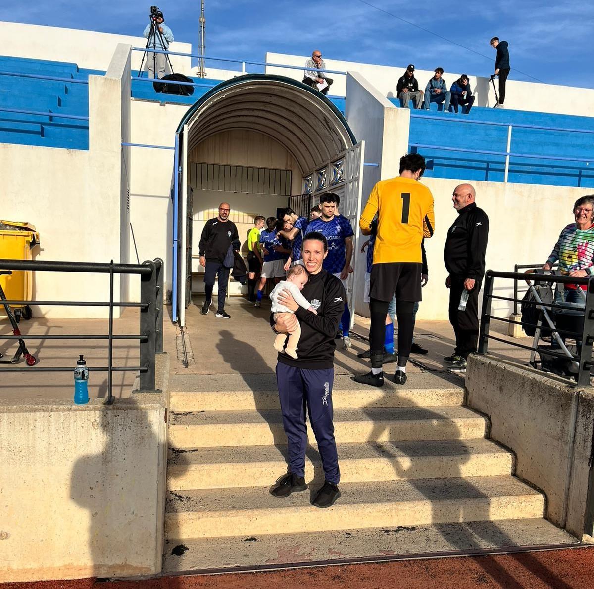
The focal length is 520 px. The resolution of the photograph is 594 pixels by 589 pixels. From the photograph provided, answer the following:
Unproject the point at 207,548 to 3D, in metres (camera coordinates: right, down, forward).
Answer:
(-0.60, 1.70, 3.50)

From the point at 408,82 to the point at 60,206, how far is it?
35.3 feet

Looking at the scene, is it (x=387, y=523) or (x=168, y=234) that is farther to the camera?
(x=168, y=234)

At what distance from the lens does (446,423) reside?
15.6ft

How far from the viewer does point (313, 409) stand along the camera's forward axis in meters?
3.60

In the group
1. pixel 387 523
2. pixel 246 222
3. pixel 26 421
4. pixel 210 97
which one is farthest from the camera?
pixel 246 222

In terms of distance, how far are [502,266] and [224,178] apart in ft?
22.8

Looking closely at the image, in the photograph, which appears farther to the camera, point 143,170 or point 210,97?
point 143,170

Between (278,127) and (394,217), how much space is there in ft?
24.3

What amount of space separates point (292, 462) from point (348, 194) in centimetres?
579

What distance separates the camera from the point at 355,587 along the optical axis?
314cm

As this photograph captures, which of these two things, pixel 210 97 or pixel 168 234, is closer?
pixel 210 97

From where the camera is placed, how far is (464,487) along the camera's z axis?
14.0 feet

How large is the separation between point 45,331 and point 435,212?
269 inches

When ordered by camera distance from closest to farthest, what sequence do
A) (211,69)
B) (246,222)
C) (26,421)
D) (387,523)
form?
(26,421), (387,523), (246,222), (211,69)

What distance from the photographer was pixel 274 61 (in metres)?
18.2

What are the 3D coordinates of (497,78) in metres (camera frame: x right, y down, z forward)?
(7.03, -7.57, 18.33)

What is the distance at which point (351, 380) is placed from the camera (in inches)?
205

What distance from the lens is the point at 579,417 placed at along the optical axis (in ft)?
12.9

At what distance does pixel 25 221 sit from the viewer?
26.8 ft

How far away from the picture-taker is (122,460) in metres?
3.27

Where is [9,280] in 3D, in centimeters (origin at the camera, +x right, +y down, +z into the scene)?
(-412, -21, 748)

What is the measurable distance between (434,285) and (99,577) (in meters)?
7.90
